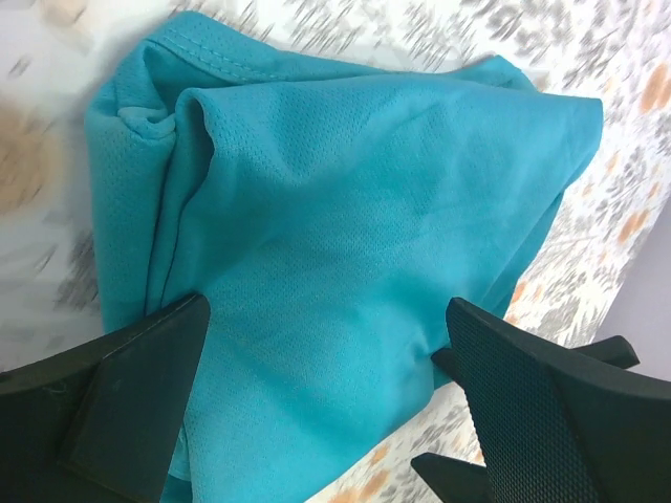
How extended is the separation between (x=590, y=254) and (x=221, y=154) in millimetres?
437

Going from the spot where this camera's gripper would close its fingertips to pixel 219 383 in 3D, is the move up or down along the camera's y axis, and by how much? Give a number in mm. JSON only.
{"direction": "down", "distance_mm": 31}

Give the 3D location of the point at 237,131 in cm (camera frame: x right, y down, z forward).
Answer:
(-2.5, -3.4, 11.3)

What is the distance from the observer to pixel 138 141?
0.105 metres

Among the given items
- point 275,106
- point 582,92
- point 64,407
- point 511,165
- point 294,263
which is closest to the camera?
point 64,407

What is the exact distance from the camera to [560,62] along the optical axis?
24.2cm

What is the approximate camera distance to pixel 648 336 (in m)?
0.573

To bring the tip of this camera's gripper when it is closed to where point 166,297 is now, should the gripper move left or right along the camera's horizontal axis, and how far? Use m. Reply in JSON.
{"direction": "left", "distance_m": 0.051}

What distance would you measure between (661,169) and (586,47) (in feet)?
0.973

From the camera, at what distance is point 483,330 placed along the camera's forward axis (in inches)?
4.47

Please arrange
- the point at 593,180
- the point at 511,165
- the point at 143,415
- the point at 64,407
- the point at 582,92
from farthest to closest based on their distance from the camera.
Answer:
the point at 593,180
the point at 582,92
the point at 511,165
the point at 143,415
the point at 64,407

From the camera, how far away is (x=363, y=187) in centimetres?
15.6

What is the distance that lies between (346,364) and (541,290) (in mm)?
267

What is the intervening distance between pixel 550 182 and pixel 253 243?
0.174 m

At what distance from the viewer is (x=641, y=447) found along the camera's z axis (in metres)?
0.057

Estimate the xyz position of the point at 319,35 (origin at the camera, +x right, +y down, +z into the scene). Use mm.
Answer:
(-3, -76, 141)

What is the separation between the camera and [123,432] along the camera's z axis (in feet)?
0.298

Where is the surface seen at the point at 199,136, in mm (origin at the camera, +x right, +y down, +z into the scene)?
(-36, -33, 115)

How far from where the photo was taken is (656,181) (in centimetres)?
46.4

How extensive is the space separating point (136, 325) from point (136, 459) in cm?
3.3

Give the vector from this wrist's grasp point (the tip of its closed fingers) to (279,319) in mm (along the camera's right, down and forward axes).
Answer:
(-18, 7, 14)

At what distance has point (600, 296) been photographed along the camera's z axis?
521 mm

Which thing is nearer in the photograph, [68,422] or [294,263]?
[68,422]

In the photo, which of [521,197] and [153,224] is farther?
[521,197]

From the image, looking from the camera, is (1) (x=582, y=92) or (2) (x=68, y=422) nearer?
(2) (x=68, y=422)

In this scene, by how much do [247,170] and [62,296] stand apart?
2.74 inches

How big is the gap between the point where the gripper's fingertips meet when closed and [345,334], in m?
0.042
